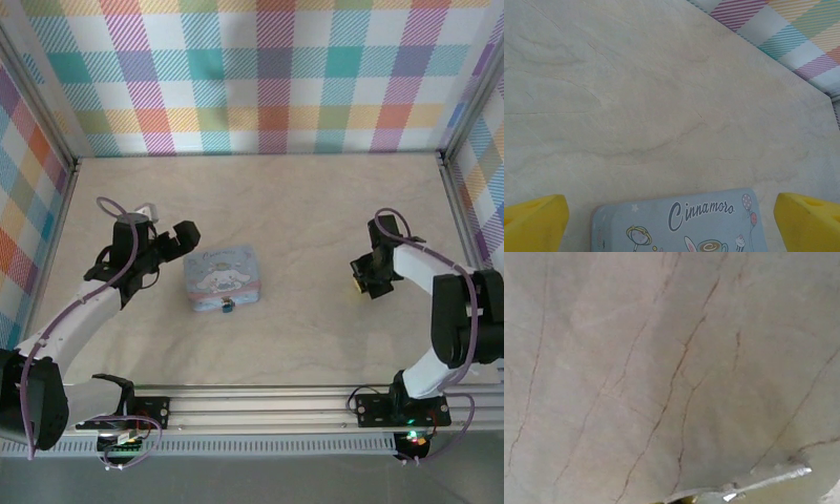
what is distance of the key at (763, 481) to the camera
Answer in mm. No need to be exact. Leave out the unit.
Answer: 94
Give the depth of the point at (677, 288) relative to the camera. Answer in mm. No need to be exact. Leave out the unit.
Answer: 77
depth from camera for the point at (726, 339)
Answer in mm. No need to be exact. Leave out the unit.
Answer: 80
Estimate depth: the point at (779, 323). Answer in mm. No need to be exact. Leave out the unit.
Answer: 76
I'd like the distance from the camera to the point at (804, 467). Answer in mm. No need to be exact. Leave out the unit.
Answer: 90
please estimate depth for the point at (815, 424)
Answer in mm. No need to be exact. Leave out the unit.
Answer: 84
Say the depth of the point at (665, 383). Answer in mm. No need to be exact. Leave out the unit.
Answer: 88
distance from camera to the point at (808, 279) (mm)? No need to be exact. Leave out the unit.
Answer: 71
